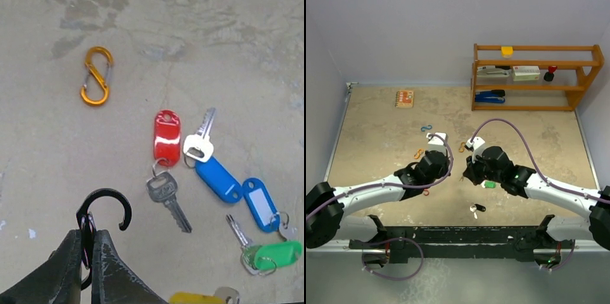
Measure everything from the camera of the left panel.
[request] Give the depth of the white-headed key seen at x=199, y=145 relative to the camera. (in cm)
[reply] About 28.2 centimeters
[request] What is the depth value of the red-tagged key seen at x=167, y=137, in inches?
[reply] About 10.8 inches
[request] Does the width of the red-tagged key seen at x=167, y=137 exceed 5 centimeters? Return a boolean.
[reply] False
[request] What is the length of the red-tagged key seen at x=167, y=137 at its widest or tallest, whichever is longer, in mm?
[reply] About 49 millimeters
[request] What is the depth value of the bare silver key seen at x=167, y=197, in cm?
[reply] About 26.9 centimeters
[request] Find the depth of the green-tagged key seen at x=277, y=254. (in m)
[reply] About 0.272 meters
